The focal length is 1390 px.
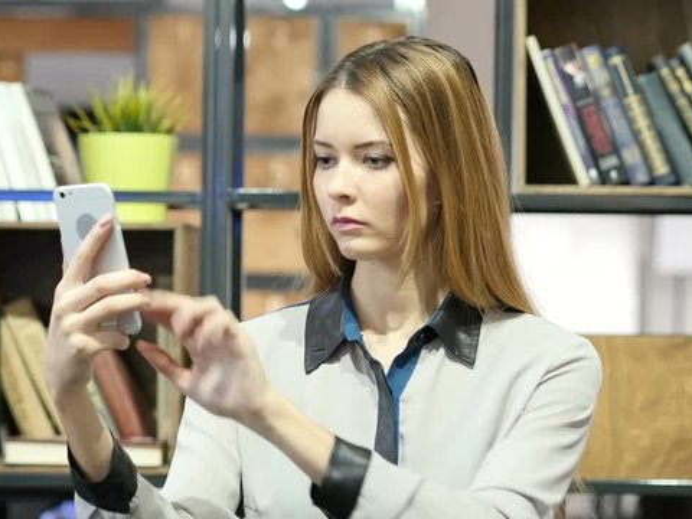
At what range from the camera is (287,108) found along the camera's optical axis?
5.61 meters

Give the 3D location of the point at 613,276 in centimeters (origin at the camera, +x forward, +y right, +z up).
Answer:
(548, 106, -7)

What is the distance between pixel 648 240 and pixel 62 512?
130 inches

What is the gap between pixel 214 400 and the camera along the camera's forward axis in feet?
4.01

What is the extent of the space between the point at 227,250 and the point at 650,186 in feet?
2.52

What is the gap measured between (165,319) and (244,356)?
0.09 meters

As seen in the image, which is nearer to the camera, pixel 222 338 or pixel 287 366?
pixel 222 338

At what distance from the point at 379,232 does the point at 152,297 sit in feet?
1.36

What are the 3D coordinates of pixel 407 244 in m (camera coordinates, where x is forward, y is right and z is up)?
(1.62, 0.07, 0.02)

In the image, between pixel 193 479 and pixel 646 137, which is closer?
pixel 193 479

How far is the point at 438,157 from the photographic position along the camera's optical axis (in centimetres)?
160

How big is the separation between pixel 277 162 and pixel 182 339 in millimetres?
4527

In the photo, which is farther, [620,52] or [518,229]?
[518,229]

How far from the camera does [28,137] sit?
2.59m

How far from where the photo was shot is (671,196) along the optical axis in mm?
2456

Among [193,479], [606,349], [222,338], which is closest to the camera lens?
[222,338]

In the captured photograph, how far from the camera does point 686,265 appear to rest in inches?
217

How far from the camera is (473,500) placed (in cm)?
140

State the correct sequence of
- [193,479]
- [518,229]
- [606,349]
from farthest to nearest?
[518,229] → [606,349] → [193,479]

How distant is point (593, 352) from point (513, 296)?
0.12 m

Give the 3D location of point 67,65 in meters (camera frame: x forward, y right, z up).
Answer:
(5.74, -1.15, 0.80)

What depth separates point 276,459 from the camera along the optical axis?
1613mm

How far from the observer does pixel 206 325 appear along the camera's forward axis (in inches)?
46.7
